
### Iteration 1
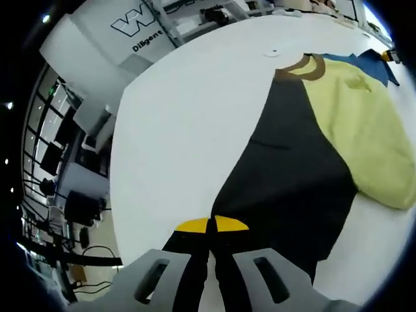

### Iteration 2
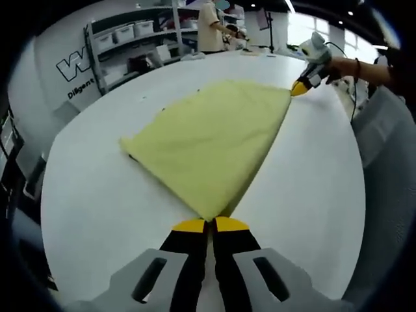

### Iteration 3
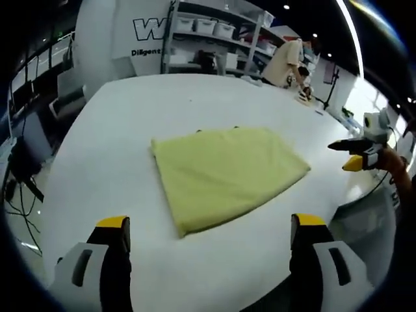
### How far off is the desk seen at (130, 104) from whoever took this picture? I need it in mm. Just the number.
430

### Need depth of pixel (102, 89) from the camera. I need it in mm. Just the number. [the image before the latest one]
1578

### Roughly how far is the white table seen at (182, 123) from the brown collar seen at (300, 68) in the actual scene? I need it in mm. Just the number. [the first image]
238

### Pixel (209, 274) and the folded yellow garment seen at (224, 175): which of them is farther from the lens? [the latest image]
folded yellow garment seen at (224, 175)

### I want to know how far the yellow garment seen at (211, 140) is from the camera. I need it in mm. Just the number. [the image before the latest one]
186

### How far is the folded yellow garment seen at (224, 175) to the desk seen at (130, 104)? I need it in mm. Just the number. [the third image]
437

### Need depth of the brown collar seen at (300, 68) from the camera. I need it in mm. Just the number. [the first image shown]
173

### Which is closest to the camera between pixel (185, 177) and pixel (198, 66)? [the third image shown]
pixel (185, 177)

